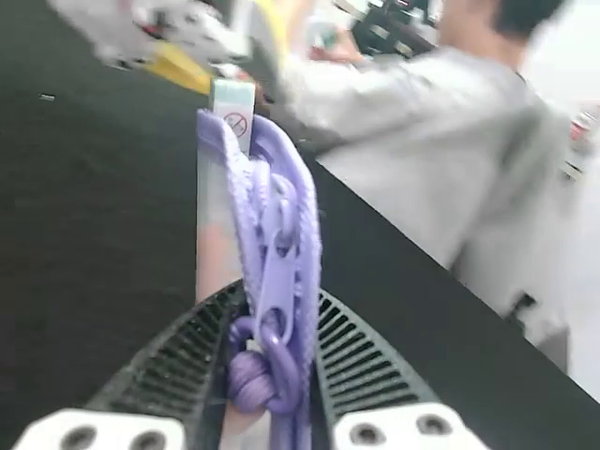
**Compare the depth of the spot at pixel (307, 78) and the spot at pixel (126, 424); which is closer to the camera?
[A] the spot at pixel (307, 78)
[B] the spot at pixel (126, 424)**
[B] the spot at pixel (126, 424)

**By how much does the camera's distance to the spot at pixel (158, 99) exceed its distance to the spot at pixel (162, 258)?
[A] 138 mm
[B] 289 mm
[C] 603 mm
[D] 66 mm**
[A] 138 mm

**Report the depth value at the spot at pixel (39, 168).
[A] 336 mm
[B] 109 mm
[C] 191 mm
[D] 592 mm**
[A] 336 mm

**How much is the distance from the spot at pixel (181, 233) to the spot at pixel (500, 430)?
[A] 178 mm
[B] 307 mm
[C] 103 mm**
[B] 307 mm

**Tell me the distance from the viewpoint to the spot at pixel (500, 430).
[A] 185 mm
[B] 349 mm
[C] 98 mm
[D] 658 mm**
[B] 349 mm

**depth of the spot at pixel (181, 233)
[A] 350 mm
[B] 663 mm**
[A] 350 mm

